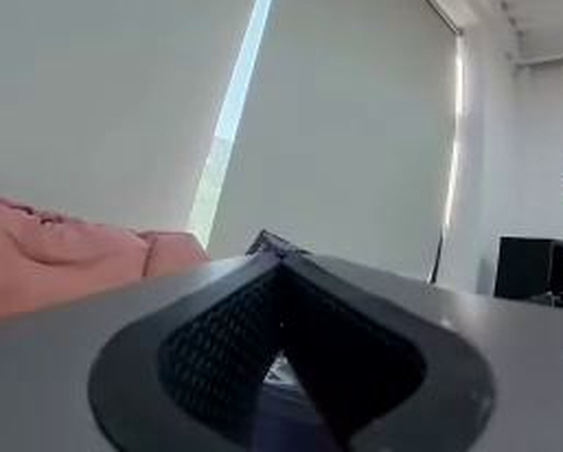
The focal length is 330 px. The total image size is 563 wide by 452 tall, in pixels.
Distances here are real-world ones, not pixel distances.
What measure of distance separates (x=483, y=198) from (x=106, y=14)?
2.197 meters

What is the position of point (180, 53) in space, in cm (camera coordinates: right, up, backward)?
(-30.2, 48.5, -84.5)

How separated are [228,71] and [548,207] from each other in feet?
9.137

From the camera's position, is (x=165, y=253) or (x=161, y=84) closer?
(x=165, y=253)

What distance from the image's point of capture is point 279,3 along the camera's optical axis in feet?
3.340

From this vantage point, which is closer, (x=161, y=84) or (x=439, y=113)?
(x=161, y=84)

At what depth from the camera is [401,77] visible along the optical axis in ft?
5.194

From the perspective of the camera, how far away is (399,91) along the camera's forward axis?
5.179 ft

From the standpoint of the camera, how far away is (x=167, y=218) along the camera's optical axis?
93.4cm

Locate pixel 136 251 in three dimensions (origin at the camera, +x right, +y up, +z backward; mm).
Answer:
(-272, -59, -628)

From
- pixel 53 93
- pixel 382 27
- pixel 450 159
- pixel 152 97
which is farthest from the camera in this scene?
pixel 450 159

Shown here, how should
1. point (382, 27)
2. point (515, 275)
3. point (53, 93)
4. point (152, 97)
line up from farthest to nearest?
point (515, 275), point (382, 27), point (152, 97), point (53, 93)

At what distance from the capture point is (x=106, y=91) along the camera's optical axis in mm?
748

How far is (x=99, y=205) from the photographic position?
810 mm

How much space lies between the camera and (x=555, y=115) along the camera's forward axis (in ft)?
7.584

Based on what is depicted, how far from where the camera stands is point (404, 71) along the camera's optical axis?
1595 mm

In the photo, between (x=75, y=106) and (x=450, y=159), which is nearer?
(x=75, y=106)

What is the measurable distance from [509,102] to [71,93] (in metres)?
3.017

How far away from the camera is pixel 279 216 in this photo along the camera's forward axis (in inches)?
46.39

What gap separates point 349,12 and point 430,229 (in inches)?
52.25

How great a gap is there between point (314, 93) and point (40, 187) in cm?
97.0

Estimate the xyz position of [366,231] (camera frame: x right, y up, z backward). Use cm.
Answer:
(38.1, -3.4, -152.1)

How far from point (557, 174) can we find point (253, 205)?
2.679 m
